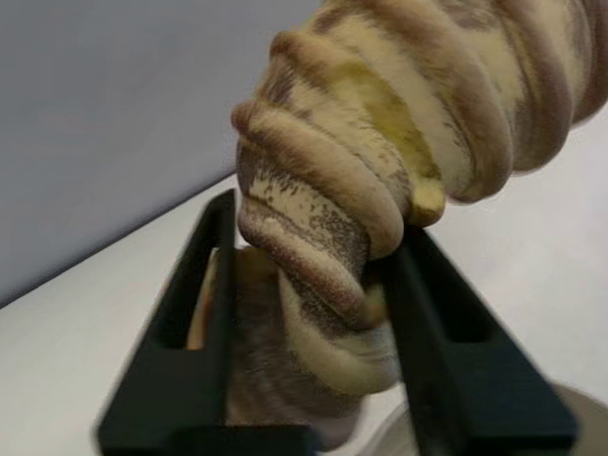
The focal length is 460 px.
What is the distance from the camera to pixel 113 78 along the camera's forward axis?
180 mm

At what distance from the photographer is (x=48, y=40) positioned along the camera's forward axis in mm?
153

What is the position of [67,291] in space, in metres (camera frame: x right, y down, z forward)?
(-0.124, 0.033, 0.232)

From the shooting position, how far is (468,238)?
0.859ft

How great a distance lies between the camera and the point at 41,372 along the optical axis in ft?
0.687

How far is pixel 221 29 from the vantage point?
0.652ft

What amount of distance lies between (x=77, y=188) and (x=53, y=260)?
49 millimetres

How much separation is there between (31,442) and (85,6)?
18.1cm

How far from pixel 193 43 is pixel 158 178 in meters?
0.075

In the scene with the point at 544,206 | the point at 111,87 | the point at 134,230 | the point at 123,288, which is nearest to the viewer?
the point at 111,87

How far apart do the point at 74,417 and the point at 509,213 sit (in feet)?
0.826

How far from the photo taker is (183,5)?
0.584ft

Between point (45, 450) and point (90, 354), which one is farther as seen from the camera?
point (90, 354)

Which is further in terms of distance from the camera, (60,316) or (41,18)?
(60,316)

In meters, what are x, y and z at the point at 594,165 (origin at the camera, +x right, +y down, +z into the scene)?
(0.180, -0.039, 0.297)

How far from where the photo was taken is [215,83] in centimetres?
21.8

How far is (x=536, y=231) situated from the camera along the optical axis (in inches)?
10.55
